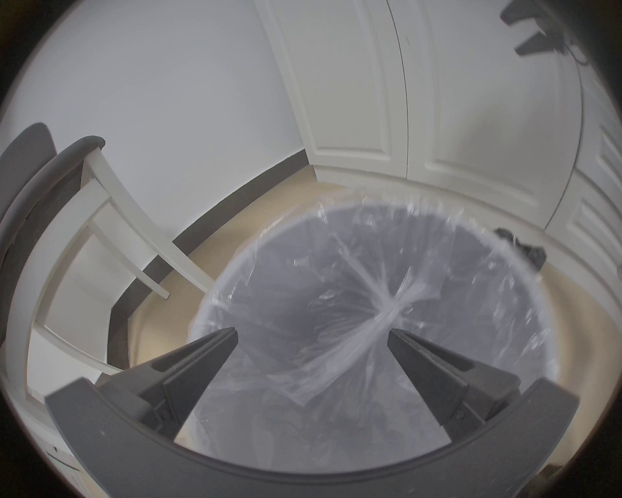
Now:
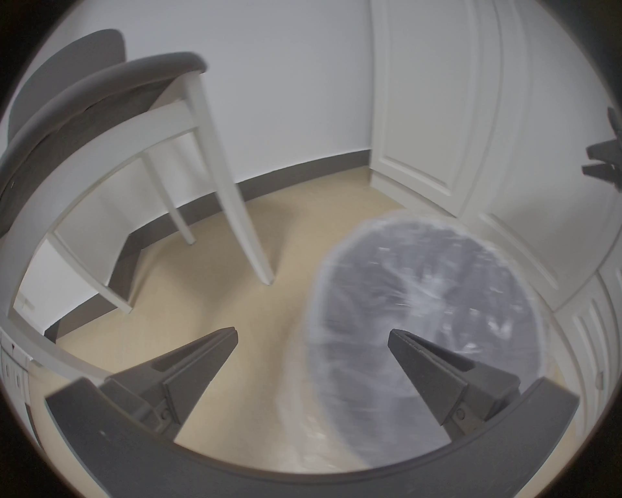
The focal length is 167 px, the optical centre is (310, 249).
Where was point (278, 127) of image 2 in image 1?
[209, 159]
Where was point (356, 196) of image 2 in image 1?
[305, 196]
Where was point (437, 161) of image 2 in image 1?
[365, 132]
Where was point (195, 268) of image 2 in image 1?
[176, 320]
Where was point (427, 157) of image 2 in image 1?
[354, 131]
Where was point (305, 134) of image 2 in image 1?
[238, 155]
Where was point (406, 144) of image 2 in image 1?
[331, 128]
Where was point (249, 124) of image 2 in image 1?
[181, 166]
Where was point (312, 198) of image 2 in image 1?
[265, 213]
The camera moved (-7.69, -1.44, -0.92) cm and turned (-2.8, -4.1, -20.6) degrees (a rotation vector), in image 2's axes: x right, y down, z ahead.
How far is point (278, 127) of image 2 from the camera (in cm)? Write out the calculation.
Same point in image 1: (209, 159)
Lens distortion: too large to triangulate
Depth by eye ≈ 55.3 cm
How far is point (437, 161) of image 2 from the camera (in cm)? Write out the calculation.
Same point in image 1: (365, 132)
Lens distortion: too large to triangulate
Depth by eye ≈ 37.7 cm
